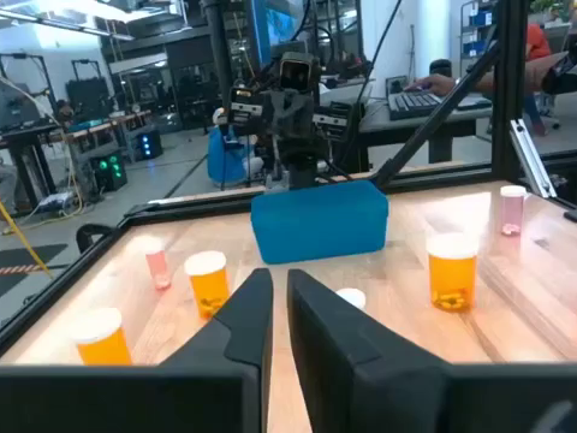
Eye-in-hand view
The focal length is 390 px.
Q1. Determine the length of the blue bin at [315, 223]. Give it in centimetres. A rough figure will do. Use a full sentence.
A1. End to end, the blue bin at [315, 223] spans about 17cm.

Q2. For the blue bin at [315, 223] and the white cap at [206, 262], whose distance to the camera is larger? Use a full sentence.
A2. Seen from the camera, of the blue bin at [315, 223] and the white cap at [206, 262] the further one is the blue bin.

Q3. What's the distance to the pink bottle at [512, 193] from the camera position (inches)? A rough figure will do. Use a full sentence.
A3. The depth of the pink bottle at [512, 193] is 19in.

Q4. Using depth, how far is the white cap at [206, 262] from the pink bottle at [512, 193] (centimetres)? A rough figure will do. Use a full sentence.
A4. distance from the white cap at [206, 262] to the pink bottle at [512, 193] is roughly 39cm

